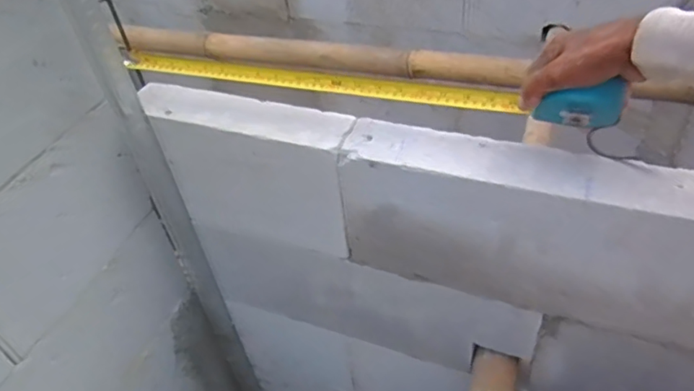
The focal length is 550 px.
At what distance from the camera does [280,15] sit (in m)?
1.890

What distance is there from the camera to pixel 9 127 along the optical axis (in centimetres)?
62.7

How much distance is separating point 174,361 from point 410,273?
0.539 m

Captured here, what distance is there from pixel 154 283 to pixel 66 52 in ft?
1.359

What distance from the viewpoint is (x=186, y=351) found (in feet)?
3.438

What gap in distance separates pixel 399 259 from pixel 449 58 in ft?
2.527

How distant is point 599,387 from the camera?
0.743 meters

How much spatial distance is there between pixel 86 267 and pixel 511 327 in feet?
1.951

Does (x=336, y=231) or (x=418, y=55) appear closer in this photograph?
(x=336, y=231)

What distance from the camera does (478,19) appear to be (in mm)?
1597

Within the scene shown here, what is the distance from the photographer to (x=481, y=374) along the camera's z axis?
30.92 inches

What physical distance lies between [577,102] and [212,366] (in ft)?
2.969

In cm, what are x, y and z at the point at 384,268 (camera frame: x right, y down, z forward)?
(5.2, 9.9, 75.1)

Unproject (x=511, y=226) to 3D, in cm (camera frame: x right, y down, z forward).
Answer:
(18.2, 3.5, 61.0)

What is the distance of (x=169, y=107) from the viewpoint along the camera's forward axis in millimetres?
743

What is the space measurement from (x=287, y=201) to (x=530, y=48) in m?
1.155

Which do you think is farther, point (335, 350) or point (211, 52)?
point (211, 52)

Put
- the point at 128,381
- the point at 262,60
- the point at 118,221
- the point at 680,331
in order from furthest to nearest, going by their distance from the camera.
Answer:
the point at 262,60 → the point at 128,381 → the point at 118,221 → the point at 680,331

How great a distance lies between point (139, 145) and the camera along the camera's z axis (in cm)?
75.1

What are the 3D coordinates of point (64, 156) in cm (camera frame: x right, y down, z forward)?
(-36.3, -5.0, 70.1)

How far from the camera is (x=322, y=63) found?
1.481m

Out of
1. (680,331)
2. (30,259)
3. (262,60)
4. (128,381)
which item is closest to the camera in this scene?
(680,331)

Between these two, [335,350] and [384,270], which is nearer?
[384,270]
